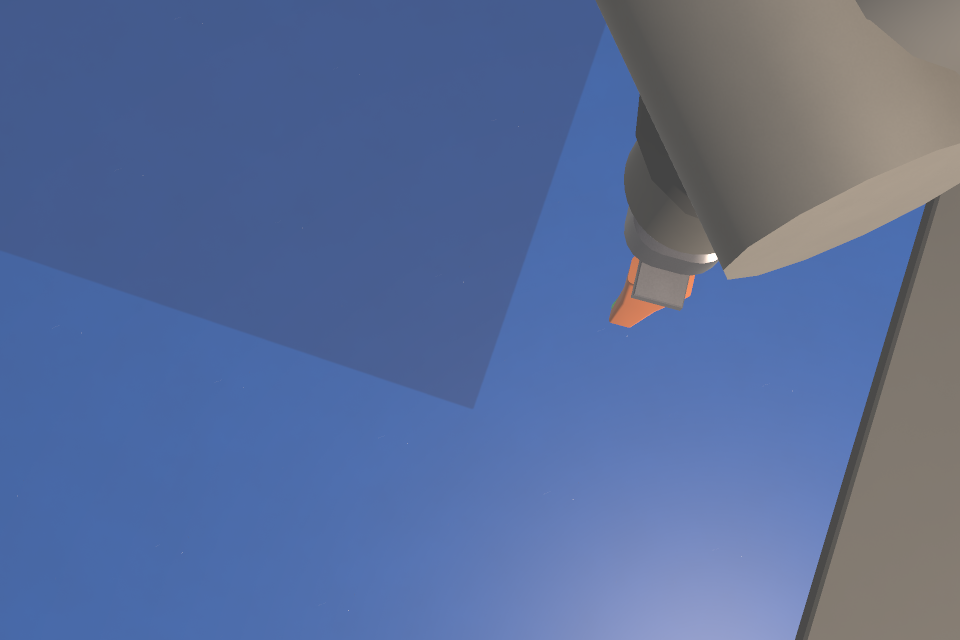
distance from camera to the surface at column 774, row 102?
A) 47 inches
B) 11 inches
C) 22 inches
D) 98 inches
C) 22 inches
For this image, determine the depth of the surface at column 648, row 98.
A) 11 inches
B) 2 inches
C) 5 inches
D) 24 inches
D) 24 inches
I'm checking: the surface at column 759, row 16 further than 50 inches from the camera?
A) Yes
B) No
B) No
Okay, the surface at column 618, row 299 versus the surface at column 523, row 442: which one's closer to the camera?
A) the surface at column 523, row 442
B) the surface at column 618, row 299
B) the surface at column 618, row 299
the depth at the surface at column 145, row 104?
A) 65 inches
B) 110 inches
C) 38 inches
A) 65 inches
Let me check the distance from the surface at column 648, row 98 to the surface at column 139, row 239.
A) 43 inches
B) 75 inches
A) 43 inches
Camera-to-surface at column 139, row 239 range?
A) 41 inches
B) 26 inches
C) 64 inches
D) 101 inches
C) 64 inches
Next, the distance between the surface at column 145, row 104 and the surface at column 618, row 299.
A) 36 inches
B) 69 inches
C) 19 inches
A) 36 inches
